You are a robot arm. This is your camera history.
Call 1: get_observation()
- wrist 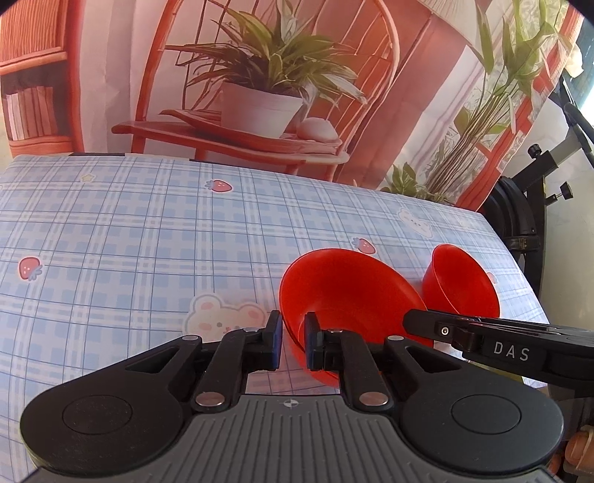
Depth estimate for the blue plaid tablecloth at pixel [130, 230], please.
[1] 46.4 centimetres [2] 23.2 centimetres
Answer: [2]
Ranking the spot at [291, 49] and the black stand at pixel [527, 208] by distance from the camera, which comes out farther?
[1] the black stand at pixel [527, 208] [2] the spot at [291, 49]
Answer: [1]
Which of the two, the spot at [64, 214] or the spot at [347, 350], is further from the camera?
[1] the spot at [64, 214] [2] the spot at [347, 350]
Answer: [1]
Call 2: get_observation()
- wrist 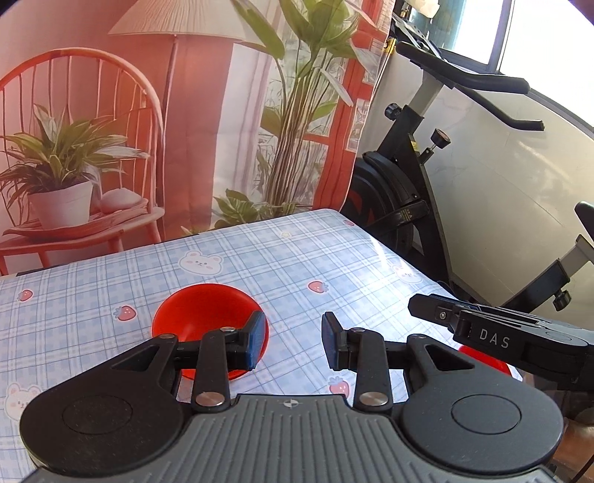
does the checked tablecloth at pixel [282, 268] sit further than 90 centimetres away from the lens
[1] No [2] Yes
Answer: [1]
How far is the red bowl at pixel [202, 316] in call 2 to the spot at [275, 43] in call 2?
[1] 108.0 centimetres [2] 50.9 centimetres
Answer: [2]
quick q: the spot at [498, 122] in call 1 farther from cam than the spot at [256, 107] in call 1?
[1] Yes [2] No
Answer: [1]
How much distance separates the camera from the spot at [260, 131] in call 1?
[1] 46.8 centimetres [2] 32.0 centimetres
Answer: [1]
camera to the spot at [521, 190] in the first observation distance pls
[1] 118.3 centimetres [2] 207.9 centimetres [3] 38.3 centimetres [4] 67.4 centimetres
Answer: [4]
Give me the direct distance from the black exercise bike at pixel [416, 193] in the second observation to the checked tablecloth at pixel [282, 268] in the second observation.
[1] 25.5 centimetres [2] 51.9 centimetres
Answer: [2]
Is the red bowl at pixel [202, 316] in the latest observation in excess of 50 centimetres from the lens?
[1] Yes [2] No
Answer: [2]
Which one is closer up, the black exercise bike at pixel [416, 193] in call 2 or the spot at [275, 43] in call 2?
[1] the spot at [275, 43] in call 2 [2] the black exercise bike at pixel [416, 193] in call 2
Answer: [1]
